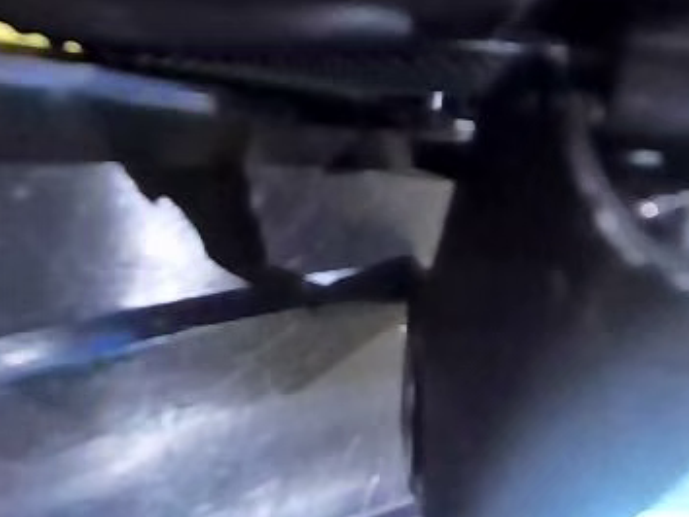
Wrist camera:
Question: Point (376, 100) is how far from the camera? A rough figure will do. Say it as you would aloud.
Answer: nine centimetres

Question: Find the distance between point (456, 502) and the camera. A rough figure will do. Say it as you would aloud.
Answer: ten centimetres

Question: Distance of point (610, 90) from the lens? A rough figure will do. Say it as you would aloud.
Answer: six centimetres

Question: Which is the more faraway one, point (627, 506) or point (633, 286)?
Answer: point (627, 506)

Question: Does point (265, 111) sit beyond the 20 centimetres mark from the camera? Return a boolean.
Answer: false

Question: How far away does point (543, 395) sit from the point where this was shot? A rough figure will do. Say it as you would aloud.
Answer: seven centimetres

